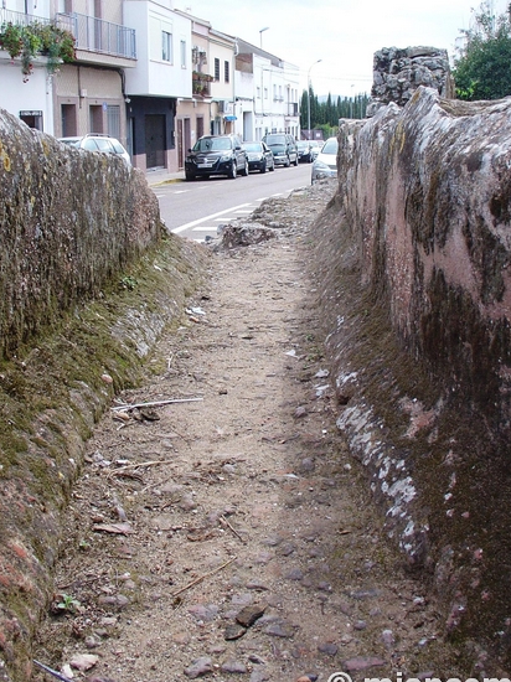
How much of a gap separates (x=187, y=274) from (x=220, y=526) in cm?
493

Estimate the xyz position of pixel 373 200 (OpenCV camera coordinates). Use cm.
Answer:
(82, -98, 600)

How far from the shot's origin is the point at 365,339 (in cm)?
500

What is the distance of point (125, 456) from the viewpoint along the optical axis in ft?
13.8

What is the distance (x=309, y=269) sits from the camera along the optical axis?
8776mm

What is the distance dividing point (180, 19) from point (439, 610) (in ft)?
121

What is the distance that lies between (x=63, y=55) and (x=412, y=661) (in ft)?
83.1

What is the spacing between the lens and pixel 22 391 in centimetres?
388

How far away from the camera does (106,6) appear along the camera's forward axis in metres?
30.5

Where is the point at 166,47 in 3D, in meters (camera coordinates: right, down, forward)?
(-3.57, -11.82, 34.83)

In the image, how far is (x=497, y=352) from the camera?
2971 millimetres

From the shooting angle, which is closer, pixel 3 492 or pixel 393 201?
pixel 3 492

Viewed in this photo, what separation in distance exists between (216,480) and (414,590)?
1311 millimetres

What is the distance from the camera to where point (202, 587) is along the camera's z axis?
3122 millimetres

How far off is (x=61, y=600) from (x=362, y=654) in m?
1.04

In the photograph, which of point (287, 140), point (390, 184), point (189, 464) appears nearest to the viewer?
point (189, 464)

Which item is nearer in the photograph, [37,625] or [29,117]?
[37,625]

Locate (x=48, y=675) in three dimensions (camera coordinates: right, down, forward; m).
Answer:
(-0.62, 1.01, 2.61)

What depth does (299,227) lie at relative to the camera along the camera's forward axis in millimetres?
11930

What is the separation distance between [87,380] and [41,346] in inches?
12.8

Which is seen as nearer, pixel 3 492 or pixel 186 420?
pixel 3 492

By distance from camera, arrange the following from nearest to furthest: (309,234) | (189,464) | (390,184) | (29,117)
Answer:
(189,464) < (390,184) < (309,234) < (29,117)

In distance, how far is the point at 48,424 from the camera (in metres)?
3.86
